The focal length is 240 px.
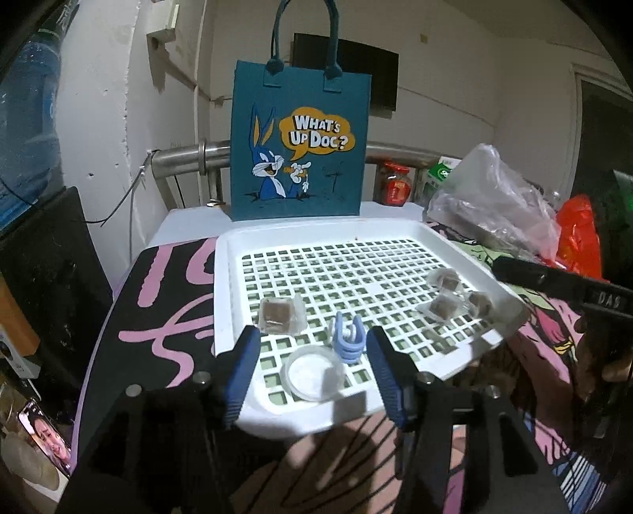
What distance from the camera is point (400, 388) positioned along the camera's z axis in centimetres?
7.3

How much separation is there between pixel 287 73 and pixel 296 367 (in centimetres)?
44.5

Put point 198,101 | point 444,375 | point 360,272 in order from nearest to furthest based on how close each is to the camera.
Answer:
point 444,375 → point 360,272 → point 198,101

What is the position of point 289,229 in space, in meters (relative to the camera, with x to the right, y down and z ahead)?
(-0.031, -0.050, 0.317)

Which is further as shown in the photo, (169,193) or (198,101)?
(198,101)

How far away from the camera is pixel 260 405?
0.138 metres

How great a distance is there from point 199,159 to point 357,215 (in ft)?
1.129

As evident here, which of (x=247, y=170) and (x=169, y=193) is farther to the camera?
(x=169, y=193)

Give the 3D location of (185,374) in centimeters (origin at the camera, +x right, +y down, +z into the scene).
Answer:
(-10.2, 8.5, 16.0)

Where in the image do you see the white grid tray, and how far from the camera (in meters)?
[395,237], 0.372 meters

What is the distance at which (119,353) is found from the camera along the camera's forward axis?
158 millimetres

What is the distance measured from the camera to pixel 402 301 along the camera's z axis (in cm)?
24.1

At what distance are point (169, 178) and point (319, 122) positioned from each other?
15.52 inches

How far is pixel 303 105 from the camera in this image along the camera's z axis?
0.368 meters

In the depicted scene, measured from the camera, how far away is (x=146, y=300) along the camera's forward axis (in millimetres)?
224

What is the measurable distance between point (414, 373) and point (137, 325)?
24.3cm

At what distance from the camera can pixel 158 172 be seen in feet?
1.326

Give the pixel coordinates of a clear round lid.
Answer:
(314, 373)

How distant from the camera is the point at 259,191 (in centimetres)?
42.0
